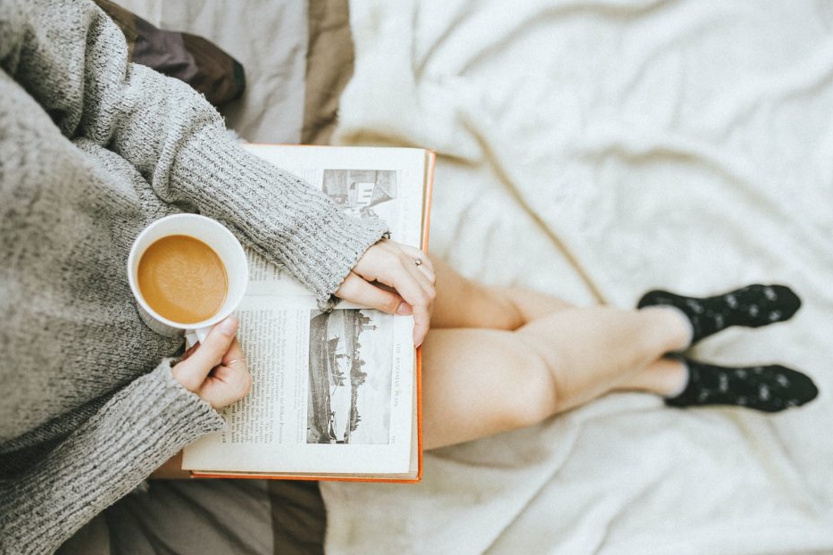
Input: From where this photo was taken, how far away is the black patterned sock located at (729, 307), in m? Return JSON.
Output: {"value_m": 0.922}
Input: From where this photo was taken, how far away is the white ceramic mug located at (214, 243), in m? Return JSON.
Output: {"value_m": 0.615}
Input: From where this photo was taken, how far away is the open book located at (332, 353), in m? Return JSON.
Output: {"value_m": 0.674}
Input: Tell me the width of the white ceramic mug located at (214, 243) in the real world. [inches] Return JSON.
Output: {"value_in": 3.7}
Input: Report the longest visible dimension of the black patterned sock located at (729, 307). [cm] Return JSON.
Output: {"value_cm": 18.8}
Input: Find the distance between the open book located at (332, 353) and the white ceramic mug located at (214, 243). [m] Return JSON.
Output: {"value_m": 0.139}
